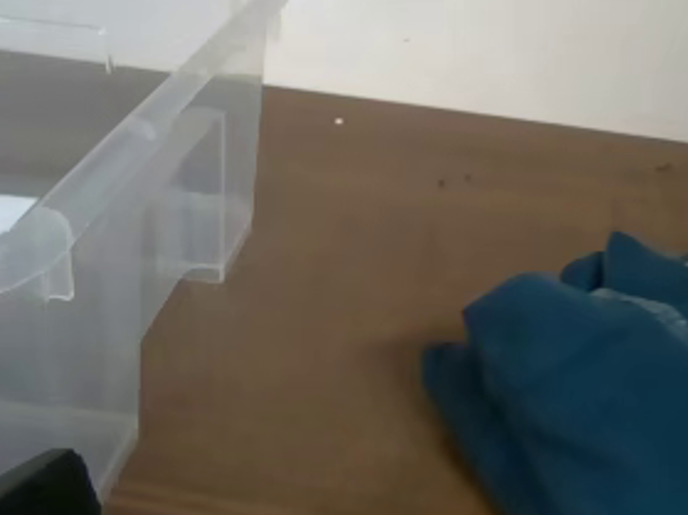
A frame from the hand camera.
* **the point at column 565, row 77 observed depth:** 23.2in.
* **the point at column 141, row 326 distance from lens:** 13.7in.
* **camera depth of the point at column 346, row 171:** 21.0in.
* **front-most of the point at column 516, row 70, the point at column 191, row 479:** The point at column 191, row 479.
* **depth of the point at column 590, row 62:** 22.8in.
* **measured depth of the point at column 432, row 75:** 24.3in.
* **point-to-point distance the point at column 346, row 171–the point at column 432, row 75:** 5.4in.
